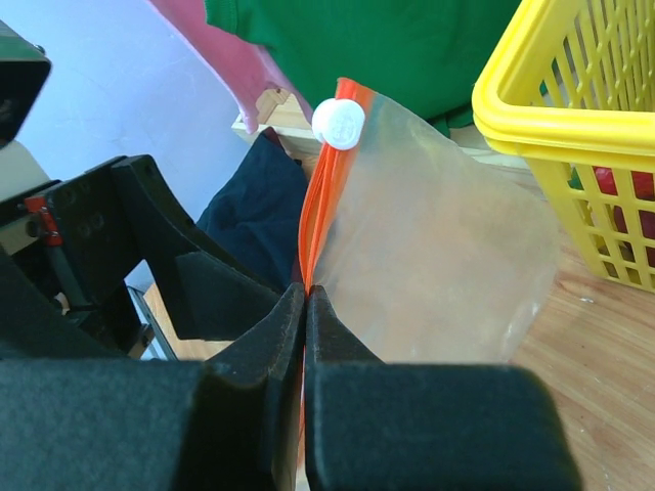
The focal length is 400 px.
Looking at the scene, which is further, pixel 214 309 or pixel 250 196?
pixel 250 196

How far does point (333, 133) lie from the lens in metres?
0.127

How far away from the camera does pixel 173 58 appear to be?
0.648 m

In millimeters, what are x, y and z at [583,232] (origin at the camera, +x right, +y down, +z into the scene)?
(174, -7, 264)

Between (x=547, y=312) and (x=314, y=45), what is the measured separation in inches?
12.40

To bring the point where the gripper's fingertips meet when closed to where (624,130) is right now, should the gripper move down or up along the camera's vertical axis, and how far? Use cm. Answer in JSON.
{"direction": "up", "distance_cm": 6.1}

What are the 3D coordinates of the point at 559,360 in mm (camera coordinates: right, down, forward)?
(197, 99, 330)

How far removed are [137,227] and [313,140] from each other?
421 mm

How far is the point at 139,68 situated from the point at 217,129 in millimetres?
162

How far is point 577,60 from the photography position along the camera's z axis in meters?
0.234

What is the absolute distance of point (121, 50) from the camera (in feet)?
1.969

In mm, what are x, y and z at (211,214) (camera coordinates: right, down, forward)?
(-147, -37, 516)

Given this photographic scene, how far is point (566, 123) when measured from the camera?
0.159m

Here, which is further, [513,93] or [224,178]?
[224,178]

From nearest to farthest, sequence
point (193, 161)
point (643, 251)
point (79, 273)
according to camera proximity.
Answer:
1. point (79, 273)
2. point (643, 251)
3. point (193, 161)

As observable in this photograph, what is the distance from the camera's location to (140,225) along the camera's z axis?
19.1 centimetres

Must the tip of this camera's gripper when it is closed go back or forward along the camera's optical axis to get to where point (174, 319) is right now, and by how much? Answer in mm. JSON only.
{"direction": "forward", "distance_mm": 66}

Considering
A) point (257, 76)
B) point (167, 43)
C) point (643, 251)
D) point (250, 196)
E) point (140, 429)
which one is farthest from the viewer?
point (167, 43)

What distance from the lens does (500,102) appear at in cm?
18.1

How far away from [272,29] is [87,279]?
9.92 inches

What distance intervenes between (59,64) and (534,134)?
25.48 inches

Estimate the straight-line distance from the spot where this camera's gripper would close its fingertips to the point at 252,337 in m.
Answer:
0.057

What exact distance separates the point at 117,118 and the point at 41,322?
62.1cm

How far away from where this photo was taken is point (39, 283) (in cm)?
15.4

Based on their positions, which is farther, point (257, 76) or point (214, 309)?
point (257, 76)

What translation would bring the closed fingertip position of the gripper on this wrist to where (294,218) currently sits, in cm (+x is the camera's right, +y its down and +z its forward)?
(-3.3, -5.2, 37.5)

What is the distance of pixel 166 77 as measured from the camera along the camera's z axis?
0.652 meters
